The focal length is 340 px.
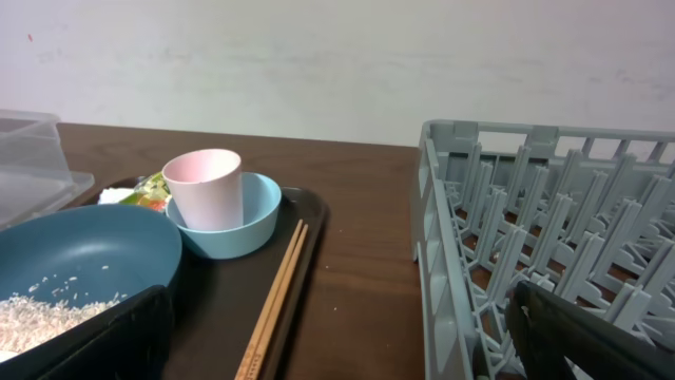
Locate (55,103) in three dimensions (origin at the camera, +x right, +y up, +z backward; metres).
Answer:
(-0.577, 0.175, -0.700)

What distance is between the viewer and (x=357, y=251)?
14.60 inches

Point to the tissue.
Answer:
[117, 195]

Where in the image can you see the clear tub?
[26,158]

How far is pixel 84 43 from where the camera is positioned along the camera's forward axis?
0.62 m

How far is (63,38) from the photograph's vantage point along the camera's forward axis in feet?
2.06

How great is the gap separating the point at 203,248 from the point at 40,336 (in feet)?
0.45

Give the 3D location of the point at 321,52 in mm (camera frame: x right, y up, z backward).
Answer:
(-22, 224, -561)

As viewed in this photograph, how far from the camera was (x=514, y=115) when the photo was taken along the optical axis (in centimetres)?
55.7

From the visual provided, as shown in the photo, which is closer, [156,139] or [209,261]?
[209,261]

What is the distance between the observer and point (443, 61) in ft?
1.76

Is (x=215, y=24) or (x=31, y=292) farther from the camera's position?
(x=215, y=24)

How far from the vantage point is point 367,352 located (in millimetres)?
267

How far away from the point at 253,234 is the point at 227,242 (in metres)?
0.03

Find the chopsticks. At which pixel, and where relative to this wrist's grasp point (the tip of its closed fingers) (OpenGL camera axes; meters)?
(276, 296), offset (-0.052, -0.063, -0.216)

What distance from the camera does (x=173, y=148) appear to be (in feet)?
1.97

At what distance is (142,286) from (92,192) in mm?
237

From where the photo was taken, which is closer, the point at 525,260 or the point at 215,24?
the point at 525,260

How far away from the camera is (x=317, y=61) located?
0.57 metres

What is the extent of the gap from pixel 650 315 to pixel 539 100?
0.36 meters
